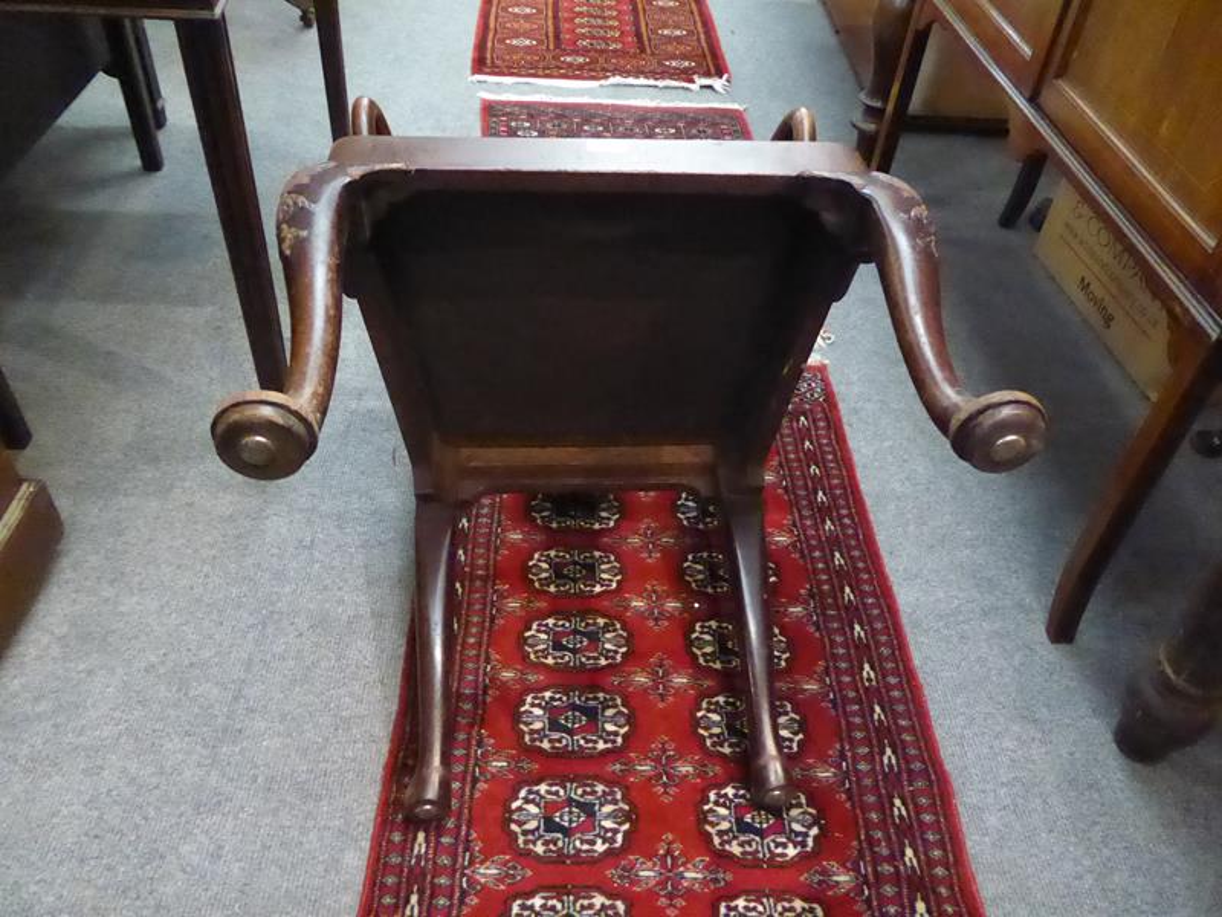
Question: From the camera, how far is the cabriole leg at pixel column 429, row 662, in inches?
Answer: Around 65.7in

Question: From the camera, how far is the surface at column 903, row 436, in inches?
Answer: Around 84.2in

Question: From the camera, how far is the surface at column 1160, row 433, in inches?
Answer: Around 64.3in

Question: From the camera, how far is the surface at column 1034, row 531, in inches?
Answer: Around 79.2in

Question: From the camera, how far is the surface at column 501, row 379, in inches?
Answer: Around 62.7in

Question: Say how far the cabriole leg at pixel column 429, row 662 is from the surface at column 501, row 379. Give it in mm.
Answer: Around 322mm

